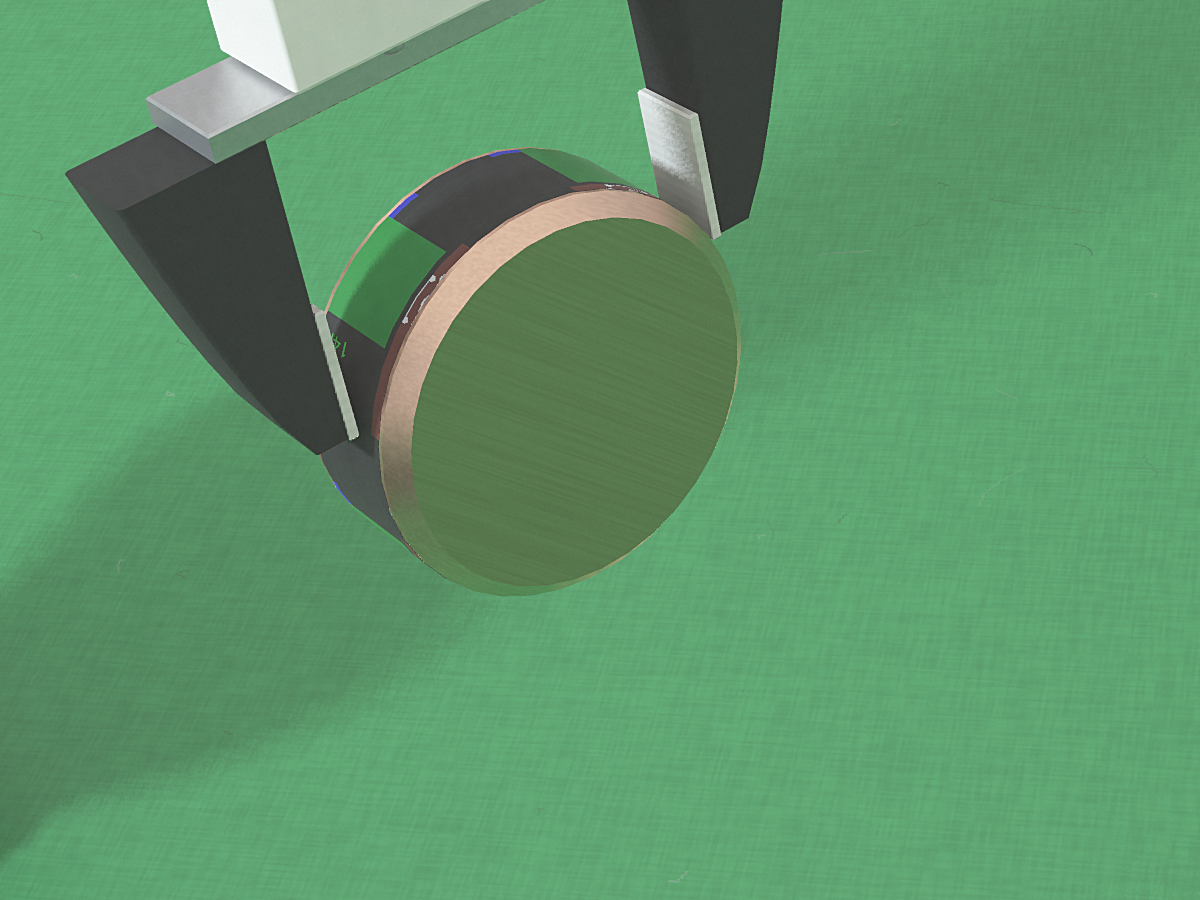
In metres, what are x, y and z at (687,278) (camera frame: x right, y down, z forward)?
(0.017, -0.033, 0.597)

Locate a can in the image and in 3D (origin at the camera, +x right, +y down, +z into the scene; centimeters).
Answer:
[530, 369], at (-1.3, -1.5, 58.3)

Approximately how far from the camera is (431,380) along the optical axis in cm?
57.0

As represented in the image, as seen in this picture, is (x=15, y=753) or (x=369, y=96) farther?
(x=369, y=96)

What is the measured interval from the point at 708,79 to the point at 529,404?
0.07 m

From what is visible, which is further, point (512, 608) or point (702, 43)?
point (512, 608)

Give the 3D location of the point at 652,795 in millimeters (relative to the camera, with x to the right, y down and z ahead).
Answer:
(14, 91, 803)

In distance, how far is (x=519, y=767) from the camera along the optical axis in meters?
0.82

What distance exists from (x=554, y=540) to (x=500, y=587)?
1.4cm

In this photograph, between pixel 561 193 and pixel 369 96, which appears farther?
pixel 369 96

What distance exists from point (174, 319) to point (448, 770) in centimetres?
28.6

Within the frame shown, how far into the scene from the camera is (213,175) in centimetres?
53.2

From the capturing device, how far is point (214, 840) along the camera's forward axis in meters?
0.81

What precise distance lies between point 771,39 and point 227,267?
0.403 ft

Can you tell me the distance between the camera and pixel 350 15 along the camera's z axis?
0.53 meters

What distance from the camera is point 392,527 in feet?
1.93

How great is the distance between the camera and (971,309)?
960mm

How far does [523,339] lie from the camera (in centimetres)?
57.9
